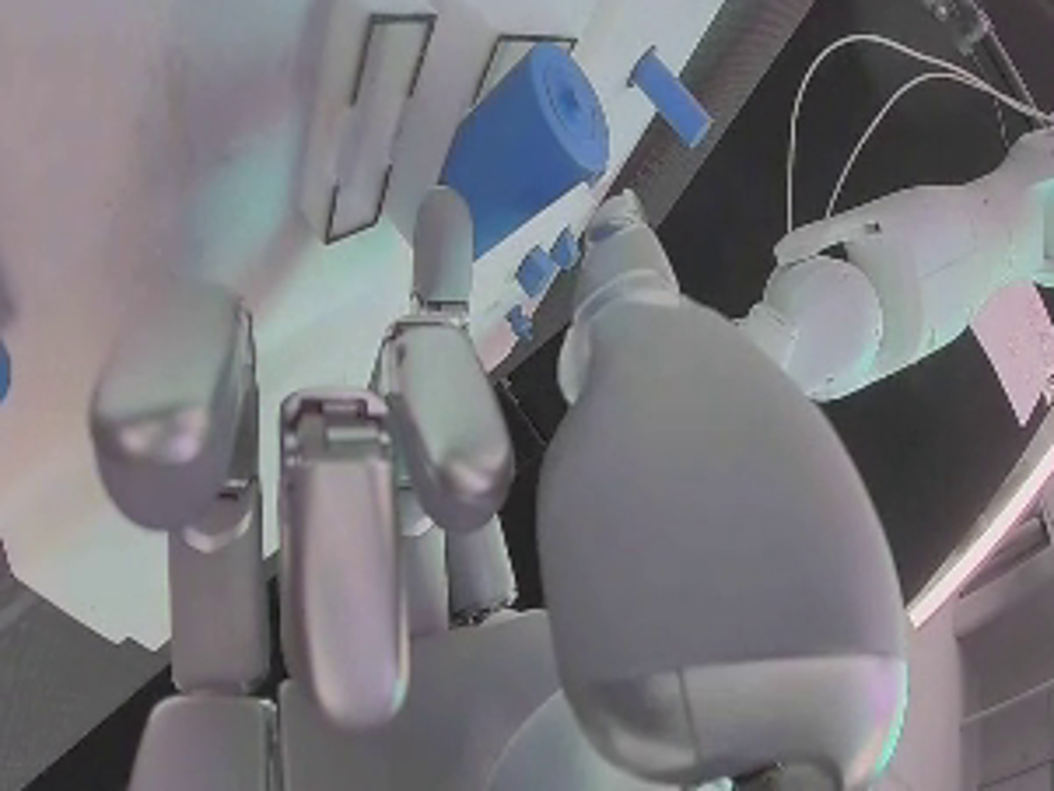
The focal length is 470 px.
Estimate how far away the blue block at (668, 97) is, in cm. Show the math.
True size: about 4.1 cm
Endpoints: (639, 64), (702, 135)
Apparent size = sqrt((702 - 639)^2 + (135 - 64)^2) = 95 px
Depth = focal length * true size / apparent size = 470 * 4.1 / 95 = 20.3 cm
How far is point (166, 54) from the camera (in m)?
0.06
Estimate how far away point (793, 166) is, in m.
0.66
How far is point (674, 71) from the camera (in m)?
0.28
